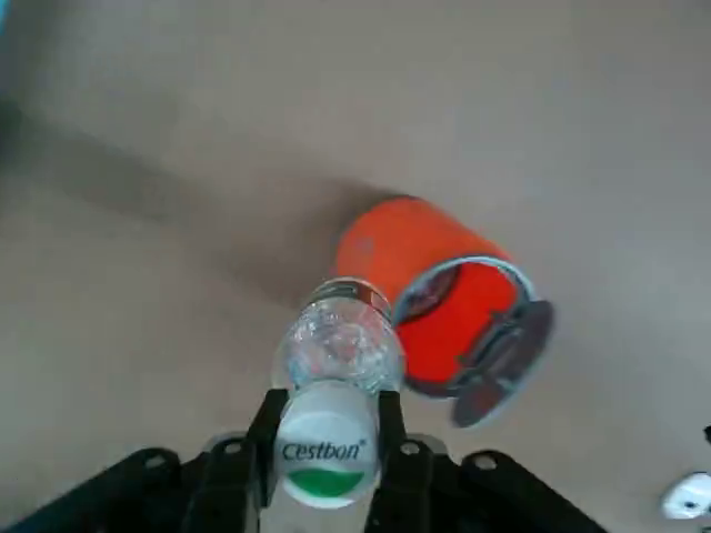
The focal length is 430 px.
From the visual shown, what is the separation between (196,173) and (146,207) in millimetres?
71

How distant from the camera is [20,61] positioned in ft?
1.406

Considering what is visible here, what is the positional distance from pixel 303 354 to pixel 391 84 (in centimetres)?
44.1

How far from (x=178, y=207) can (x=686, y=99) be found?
71.6 cm

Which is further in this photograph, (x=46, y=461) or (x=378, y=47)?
(x=46, y=461)

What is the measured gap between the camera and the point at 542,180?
2.020 ft

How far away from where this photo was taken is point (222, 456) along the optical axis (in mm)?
105

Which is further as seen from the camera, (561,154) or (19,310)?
(561,154)

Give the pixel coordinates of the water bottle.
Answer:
(340,344)

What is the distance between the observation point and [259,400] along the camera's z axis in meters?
0.649

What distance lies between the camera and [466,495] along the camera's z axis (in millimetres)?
99

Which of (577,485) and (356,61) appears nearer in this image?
(356,61)

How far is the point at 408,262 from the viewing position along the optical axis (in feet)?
1.270

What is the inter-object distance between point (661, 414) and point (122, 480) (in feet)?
3.539

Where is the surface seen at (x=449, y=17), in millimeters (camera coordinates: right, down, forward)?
(109, -303, 506)

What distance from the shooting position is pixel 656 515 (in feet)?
3.412

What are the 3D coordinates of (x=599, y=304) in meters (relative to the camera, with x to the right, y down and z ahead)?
(0.413, 0.055, 0.731)

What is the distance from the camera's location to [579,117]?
59.0cm
